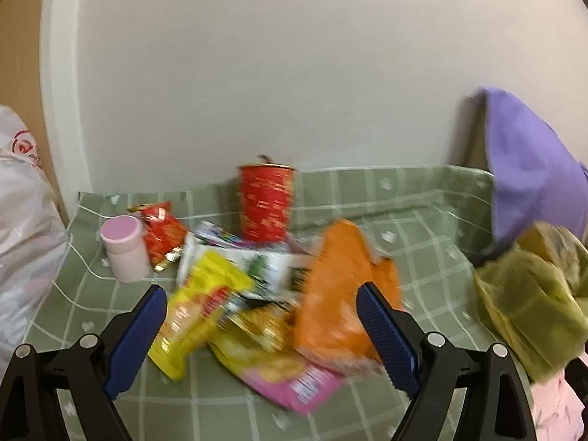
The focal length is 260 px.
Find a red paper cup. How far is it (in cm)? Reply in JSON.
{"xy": [266, 185], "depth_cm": 27.3}
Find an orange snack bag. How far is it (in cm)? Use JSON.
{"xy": [332, 336], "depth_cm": 19.2}
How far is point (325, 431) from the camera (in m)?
0.163
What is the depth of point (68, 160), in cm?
25.6
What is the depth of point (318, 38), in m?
0.245
